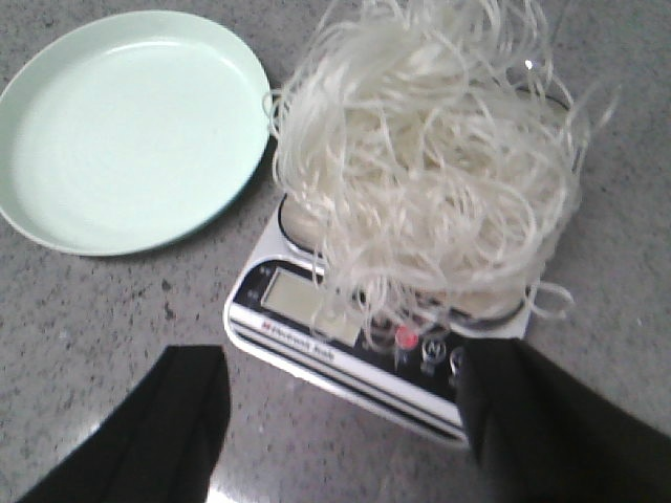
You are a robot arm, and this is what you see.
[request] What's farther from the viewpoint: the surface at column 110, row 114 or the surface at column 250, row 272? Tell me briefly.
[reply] That would be the surface at column 110, row 114.
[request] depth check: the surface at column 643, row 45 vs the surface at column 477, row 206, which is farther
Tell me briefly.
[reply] The surface at column 643, row 45 is further.
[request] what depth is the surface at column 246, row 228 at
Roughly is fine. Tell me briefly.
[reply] Approximately 0.32 meters.
